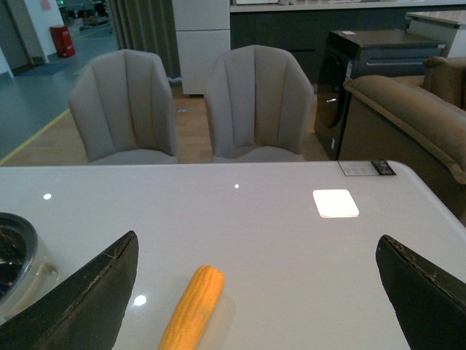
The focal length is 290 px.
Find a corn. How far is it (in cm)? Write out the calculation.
Pixel: (193, 310)
Edges: (177, 304), (209, 319)
Apparent size = √((209 − 177)² + (319 − 304)²) = 35 px
Physical size ≈ 4.9 cm
Depth = focal length × physical size ÷ apparent size = 290 × 4.9 ÷ 35 = 40.6 cm
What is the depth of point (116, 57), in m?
1.19
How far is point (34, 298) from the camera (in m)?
0.35
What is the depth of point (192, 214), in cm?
65.1
